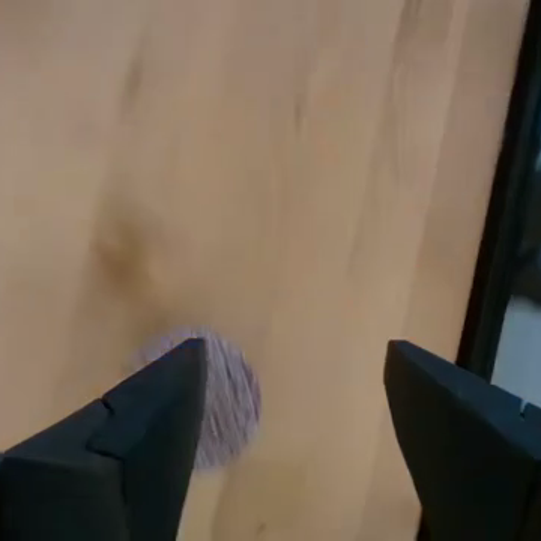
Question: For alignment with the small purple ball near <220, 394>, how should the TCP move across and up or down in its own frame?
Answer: left: 2.4cm, down: 7.1cm

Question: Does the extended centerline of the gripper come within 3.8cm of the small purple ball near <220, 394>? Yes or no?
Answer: no

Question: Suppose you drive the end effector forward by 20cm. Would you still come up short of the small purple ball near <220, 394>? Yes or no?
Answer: no

